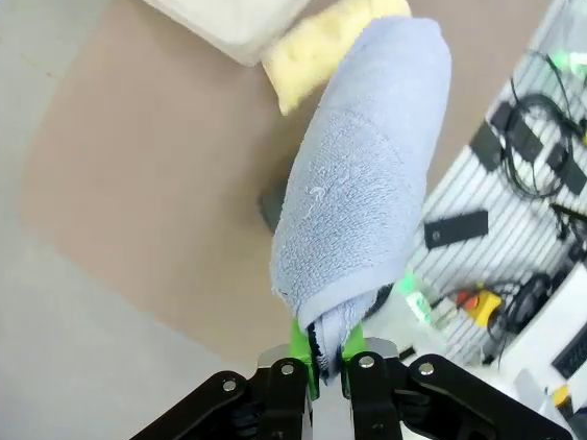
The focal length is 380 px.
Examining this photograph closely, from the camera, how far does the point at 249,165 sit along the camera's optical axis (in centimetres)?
55.7

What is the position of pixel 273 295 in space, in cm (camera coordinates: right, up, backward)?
(-3.3, -12.6, -62.4)

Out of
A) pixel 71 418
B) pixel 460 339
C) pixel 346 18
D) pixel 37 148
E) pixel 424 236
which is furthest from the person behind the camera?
pixel 71 418

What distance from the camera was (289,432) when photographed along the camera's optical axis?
8.3cm

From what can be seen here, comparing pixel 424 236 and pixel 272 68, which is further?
pixel 424 236

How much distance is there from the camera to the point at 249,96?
0.53 m

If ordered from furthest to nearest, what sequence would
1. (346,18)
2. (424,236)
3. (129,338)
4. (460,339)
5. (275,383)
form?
(129,338) → (460,339) → (424,236) → (346,18) → (275,383)

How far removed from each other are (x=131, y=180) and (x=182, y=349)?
3.790 feet

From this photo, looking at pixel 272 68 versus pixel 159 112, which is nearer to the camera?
pixel 272 68

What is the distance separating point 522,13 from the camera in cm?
50.1

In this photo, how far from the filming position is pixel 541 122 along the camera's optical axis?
2.296 ft

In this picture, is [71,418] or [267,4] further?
[71,418]

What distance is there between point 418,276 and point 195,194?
19.74 inches

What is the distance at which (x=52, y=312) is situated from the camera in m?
1.44

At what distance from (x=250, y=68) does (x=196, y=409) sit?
501 mm

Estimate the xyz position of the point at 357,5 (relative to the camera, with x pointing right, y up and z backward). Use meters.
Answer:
(0.084, 0.278, -0.433)

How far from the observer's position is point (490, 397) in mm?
85

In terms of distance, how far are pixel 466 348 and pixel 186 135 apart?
810mm

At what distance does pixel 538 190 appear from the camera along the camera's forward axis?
73.6 cm

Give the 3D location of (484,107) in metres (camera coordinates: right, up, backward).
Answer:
(0.316, 0.184, -0.551)

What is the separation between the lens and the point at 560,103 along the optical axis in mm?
689

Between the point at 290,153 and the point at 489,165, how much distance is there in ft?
1.46

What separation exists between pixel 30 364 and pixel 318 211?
2101mm
